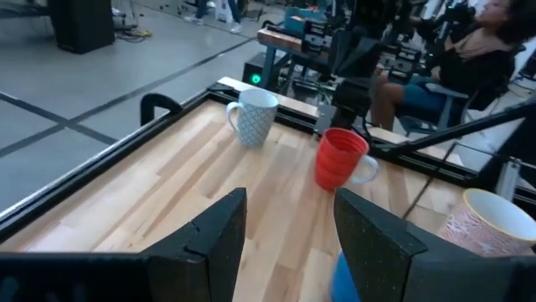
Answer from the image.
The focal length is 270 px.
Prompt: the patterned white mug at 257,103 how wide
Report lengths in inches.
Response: I'd put it at 3.9 in.

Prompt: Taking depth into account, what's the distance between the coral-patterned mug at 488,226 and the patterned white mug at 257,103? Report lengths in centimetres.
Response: Around 44.1 cm, point to point.

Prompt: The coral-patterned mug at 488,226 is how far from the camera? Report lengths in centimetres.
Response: 32.1 cm from the camera.

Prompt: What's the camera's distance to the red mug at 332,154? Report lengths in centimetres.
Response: The camera is 48.5 cm from the red mug at 332,154.

